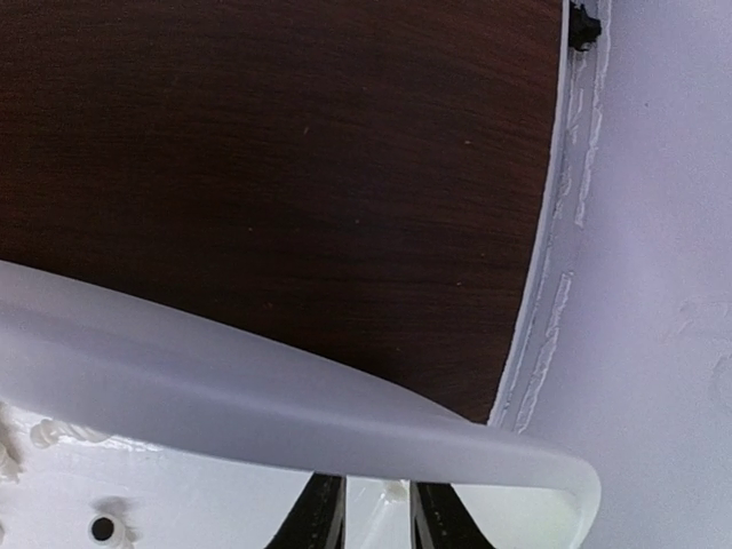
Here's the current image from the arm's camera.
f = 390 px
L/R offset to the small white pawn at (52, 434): Left 0.111 meters.
